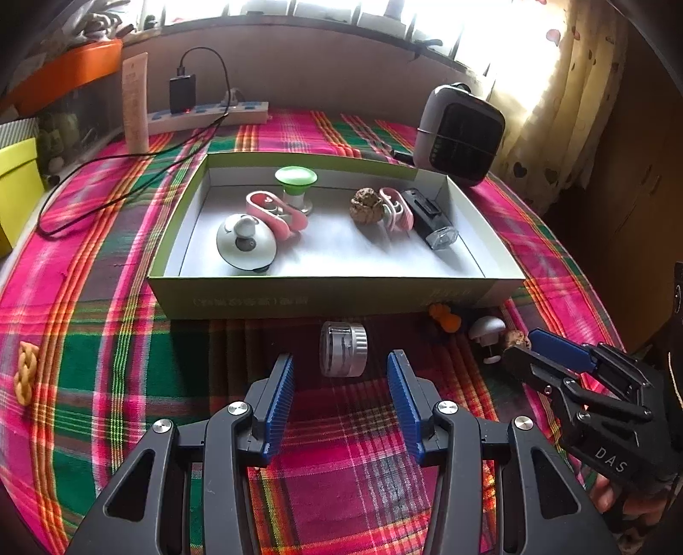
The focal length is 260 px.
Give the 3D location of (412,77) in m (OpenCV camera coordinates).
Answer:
(0.170, -0.511, 0.464)

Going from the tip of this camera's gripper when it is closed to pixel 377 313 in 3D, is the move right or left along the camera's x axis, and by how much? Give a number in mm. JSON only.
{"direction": "right", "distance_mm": 21}

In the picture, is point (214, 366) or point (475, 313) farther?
point (475, 313)

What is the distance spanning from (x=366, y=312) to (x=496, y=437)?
99mm

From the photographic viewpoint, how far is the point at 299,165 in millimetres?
214

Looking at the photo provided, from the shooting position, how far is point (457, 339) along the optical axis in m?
0.162

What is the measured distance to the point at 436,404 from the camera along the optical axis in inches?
3.11

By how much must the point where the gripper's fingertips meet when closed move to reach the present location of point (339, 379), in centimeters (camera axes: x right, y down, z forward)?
(-0.1, 1.1, 0.0)

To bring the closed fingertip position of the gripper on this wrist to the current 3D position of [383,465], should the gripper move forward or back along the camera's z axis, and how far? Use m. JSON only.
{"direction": "back", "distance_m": 0.025}

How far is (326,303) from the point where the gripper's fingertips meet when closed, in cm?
2.9

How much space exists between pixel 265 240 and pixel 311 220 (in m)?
0.057

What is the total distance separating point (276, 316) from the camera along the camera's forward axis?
14.0 cm

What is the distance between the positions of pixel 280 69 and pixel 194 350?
1.839 feet

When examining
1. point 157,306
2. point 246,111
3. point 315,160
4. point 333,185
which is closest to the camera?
point 157,306

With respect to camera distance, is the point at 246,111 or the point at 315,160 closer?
the point at 315,160

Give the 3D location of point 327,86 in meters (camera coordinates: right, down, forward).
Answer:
(-0.031, -0.442, 0.447)

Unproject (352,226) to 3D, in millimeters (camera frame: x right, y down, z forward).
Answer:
(9, -52, 209)

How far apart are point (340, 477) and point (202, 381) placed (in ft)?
0.267

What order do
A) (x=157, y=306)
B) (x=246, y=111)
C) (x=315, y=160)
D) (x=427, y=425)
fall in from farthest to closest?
(x=246, y=111) > (x=315, y=160) > (x=157, y=306) > (x=427, y=425)

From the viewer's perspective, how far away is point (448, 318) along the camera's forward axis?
0.493 feet

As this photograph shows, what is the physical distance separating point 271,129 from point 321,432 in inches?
15.42

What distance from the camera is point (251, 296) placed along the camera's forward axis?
122 millimetres

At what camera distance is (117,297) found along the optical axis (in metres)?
0.127

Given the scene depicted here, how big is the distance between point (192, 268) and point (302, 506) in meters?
0.149

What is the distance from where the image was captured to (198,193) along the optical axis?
0.580ft

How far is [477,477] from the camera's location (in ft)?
0.151

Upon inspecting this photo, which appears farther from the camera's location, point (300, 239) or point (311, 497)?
point (300, 239)
